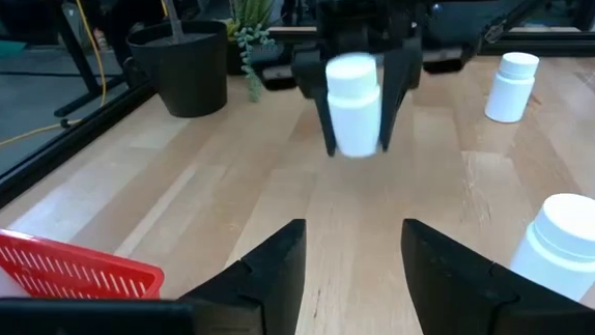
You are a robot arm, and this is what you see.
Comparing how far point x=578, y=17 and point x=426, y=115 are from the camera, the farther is point x=578, y=17.
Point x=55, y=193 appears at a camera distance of 33.5 centimeters.
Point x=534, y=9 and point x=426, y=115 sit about 29.0 centimeters from each other.
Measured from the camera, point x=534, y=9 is 49.9 centimeters away.
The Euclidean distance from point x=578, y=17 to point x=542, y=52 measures 324.1 centimeters.
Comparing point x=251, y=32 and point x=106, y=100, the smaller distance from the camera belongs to point x=251, y=32.
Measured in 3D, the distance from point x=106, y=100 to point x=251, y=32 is 242.9 centimeters.
